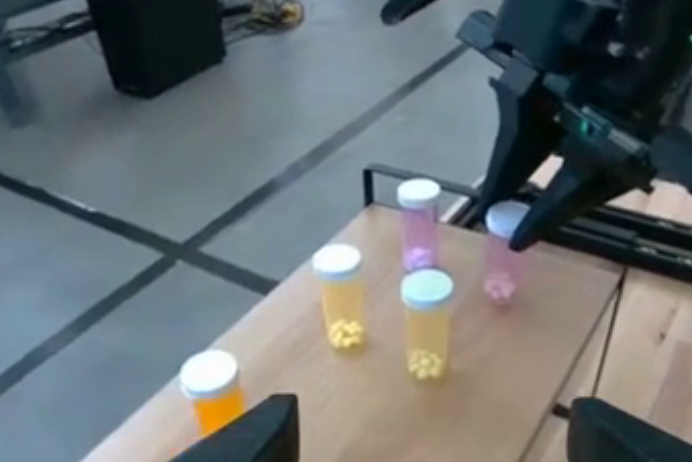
> With col = int(2 * x / width), which index would the pink bottle at (x=507, y=264) get, column 0 or column 1?
(A) column 1 (B) column 0
A
> For someone facing the lens head-on, which arm, right or left, could reach the pink bottle at (x=507, y=264) without crossing their body?
(A) right (B) left
B
